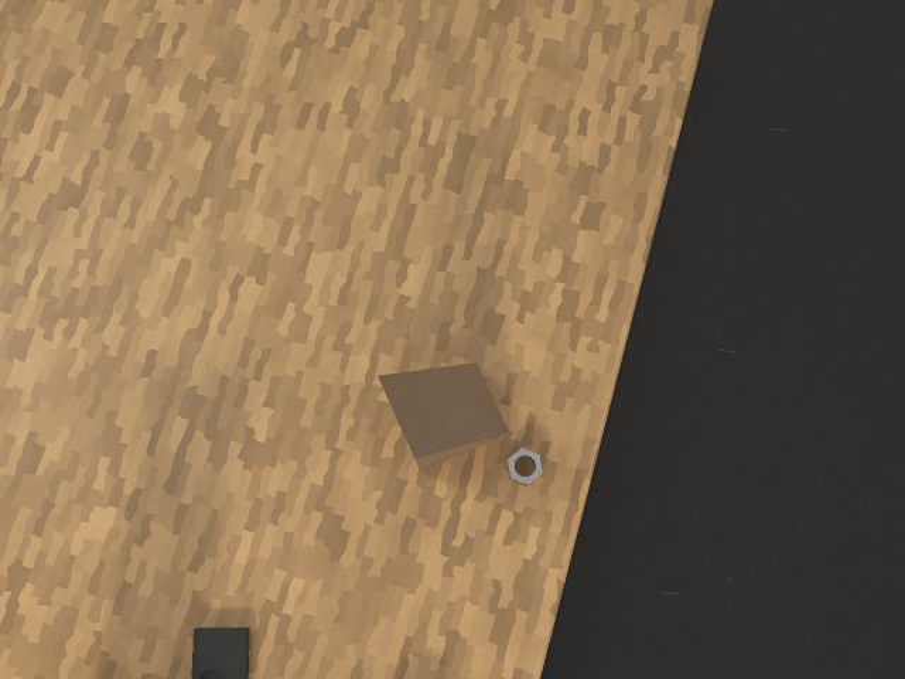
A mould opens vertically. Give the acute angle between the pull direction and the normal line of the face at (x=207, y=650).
0 deg
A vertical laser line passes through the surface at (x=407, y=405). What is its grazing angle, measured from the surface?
31 deg
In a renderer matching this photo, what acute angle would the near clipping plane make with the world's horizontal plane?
12 deg
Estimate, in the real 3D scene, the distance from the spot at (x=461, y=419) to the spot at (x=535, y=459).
8 cm
